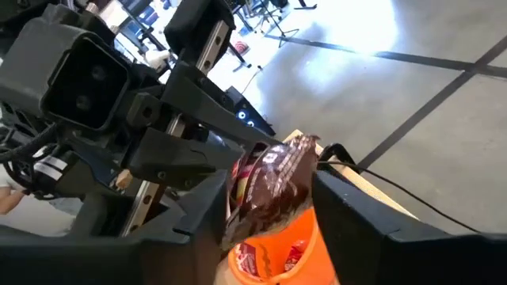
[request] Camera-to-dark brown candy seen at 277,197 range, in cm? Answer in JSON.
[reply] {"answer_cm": 10.4}
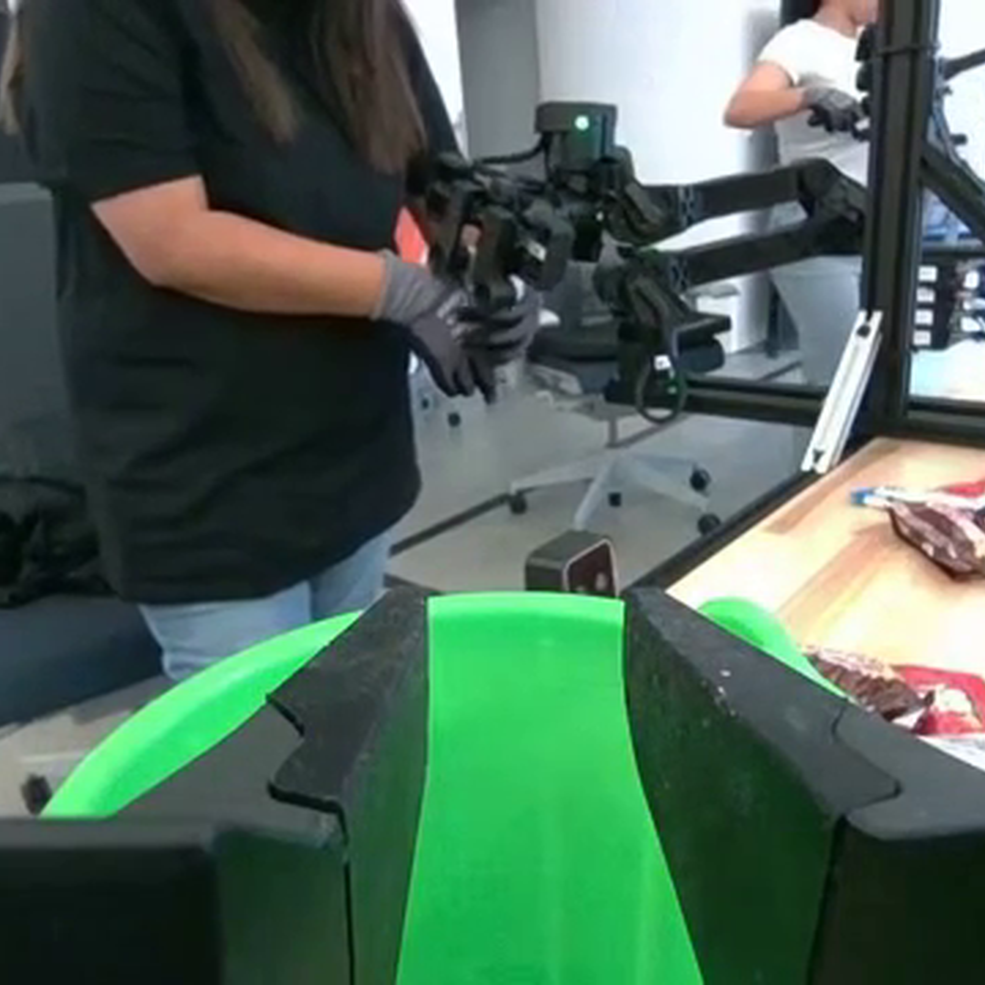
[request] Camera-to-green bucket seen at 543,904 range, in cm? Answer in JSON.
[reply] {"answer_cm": 24.5}
